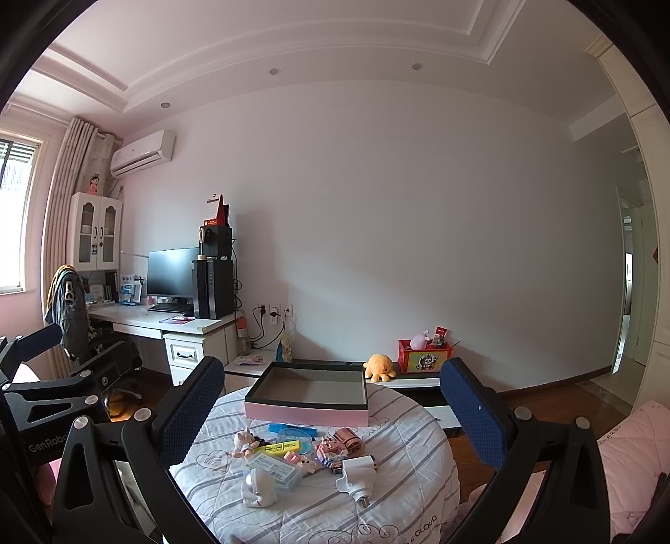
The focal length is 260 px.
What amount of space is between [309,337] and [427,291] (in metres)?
0.867

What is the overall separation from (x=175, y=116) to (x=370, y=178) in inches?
80.06

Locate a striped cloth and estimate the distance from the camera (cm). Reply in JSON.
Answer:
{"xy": [402, 494], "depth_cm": 29.6}

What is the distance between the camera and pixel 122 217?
189.5 centimetres

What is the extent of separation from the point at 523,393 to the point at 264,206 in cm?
259.7

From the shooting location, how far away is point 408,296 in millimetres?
1679

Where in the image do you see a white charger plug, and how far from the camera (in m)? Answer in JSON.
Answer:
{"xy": [356, 475], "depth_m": 0.308}

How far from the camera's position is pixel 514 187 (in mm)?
1553

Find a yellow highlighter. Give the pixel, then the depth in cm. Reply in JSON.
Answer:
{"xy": [279, 448], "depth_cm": 39.2}

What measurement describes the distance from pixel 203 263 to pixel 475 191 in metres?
1.933

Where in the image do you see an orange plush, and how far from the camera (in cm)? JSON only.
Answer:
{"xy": [379, 367], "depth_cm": 142.4}

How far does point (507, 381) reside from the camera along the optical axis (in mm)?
1632

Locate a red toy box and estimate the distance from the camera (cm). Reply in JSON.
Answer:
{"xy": [423, 356], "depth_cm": 147.7}

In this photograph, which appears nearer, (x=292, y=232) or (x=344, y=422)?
(x=344, y=422)

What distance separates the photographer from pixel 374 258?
5.540ft

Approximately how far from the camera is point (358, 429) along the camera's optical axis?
50.1 cm

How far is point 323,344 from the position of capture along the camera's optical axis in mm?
1748

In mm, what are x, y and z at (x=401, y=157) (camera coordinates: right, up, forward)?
(513, 929, 1635)

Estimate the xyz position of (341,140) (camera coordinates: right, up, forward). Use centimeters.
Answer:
(8.3, 106.3, 166.7)

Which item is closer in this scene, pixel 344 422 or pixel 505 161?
pixel 344 422

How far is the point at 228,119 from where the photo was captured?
1.732 metres

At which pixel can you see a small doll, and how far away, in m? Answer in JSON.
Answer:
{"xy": [243, 440], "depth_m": 0.398}

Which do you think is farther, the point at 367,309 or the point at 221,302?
the point at 367,309
